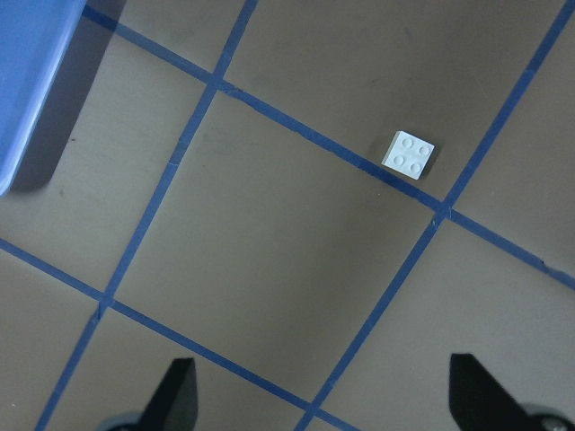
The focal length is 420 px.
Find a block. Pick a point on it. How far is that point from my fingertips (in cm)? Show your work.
Where the fingertips would meet: at (320, 365), depth ≈ 16.0 cm
Block: at (408, 154), depth ≈ 35.7 cm
Forward = object depth - fingertip depth = 35.7 - 16.0 = 19.7 cm
Right of the fingertips ≈ 9.0 cm
Down from the fingertips ≈ -11.0 cm
Straight-line distance = √(forward² + right² + down²) = √(19.7² + 9.0² + (-11.0)²) = 24.3 cm
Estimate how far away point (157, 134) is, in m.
0.384
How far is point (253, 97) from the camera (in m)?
0.373
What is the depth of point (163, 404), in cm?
11.5
